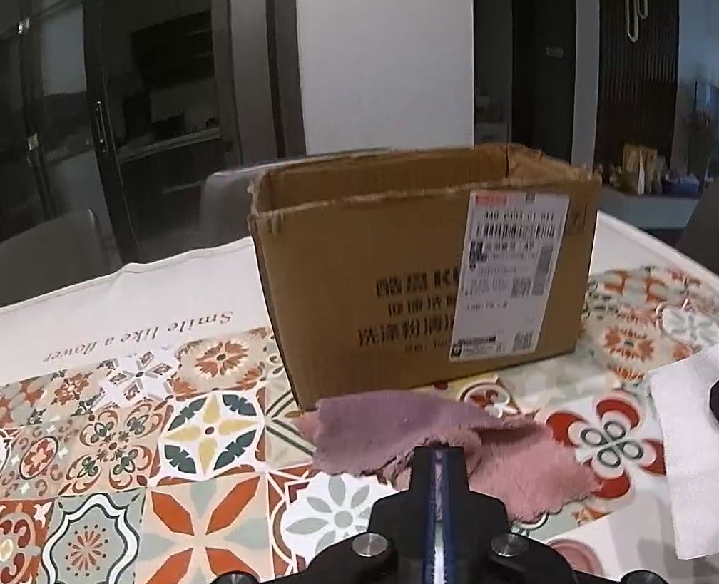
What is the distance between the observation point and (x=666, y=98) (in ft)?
6.943

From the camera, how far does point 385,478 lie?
245 mm

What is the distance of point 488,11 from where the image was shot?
307.7cm

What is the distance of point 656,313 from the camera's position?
0.372m

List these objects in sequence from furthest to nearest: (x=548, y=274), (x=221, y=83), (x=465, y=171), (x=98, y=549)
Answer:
(x=221, y=83)
(x=465, y=171)
(x=548, y=274)
(x=98, y=549)

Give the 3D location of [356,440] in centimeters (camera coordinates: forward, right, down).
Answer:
(25.5, -0.3, 8.9)

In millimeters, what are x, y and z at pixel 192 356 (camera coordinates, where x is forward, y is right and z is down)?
(400, -163, 57)

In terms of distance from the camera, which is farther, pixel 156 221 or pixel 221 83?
pixel 156 221

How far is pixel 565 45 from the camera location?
2359 millimetres

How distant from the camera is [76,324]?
51.2 centimetres

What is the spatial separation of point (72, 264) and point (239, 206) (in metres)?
0.339

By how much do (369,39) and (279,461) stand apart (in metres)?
1.371

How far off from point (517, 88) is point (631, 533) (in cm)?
365.8

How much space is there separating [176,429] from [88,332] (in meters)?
0.275

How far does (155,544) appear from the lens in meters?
0.216

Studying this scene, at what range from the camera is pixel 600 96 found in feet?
6.924

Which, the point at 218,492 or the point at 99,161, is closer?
the point at 218,492

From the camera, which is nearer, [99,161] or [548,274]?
[548,274]

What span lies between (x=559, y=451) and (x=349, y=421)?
0.127 metres

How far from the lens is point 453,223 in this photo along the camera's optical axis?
10.25 inches

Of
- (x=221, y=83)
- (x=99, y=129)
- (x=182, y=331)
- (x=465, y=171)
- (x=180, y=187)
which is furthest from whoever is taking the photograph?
(x=180, y=187)

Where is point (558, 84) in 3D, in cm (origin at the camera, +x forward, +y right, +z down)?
(257.4, 128.7, -148.8)

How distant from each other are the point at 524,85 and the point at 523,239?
340.4 centimetres
